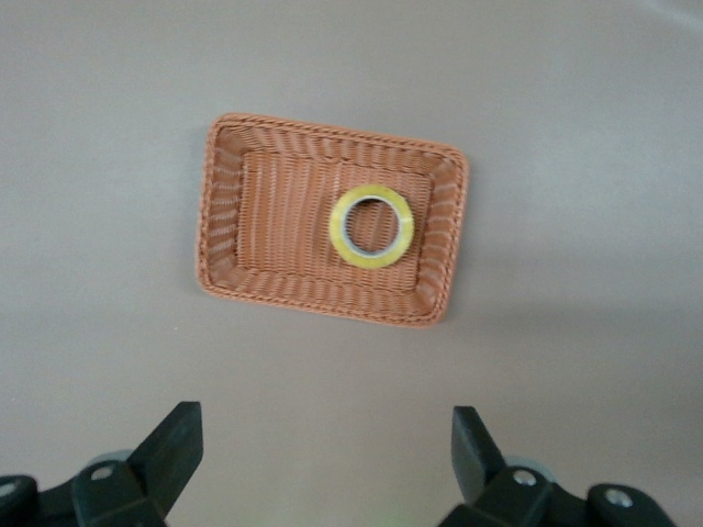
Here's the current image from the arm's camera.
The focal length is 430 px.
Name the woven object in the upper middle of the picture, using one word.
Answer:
Basket
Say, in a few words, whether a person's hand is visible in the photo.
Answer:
No, no hand is visible.
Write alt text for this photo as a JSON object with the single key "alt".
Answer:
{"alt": "A yellow ring-shaped roll of tape in a brown woven basket on a grey surface, with black gripper fingers at the bottom"}
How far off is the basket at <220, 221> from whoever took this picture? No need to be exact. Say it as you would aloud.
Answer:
fifty-nine centimetres
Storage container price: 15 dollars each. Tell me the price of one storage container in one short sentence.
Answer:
One storage container costs 15 dollars.
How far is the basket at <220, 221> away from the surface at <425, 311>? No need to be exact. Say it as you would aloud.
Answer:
thirty-one centimetres
